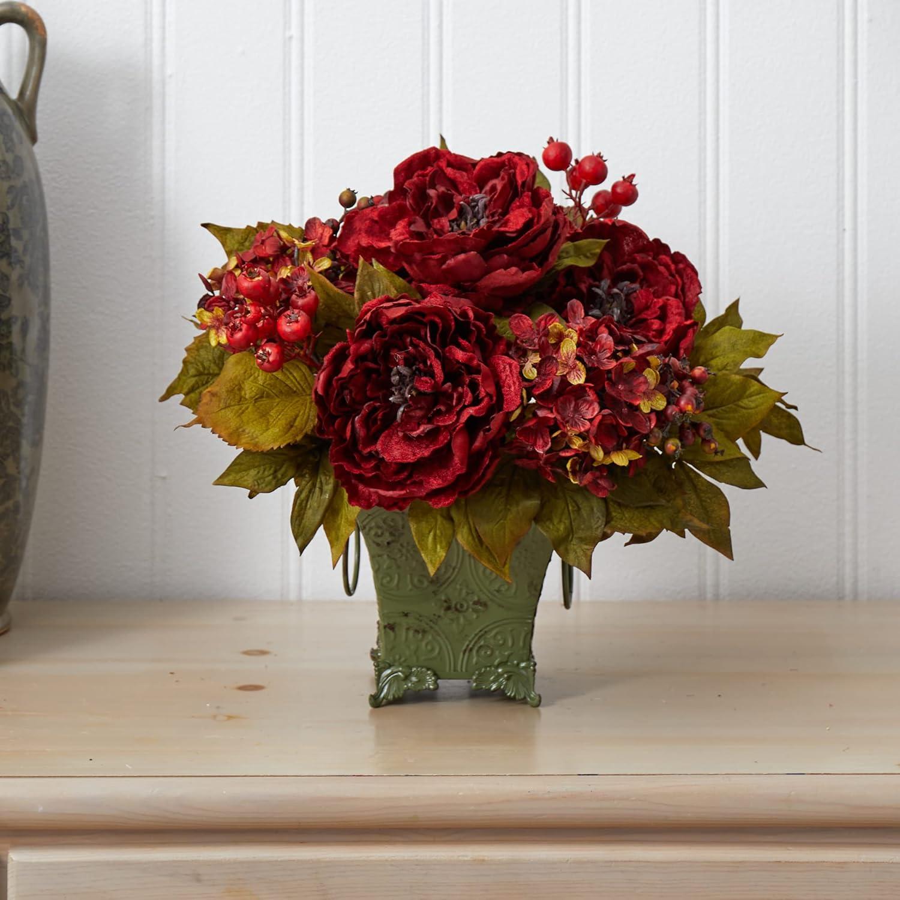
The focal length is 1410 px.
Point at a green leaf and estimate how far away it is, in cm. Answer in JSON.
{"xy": [259, 404], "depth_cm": 87.8}
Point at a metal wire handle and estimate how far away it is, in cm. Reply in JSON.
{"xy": [356, 564], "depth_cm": 101.8}
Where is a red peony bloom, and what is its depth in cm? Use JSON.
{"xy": [462, 224], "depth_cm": 86.8}
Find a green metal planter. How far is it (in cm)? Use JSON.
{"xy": [452, 614], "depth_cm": 96.3}
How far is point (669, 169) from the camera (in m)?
1.311
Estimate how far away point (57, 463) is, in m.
1.316
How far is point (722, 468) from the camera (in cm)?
93.8
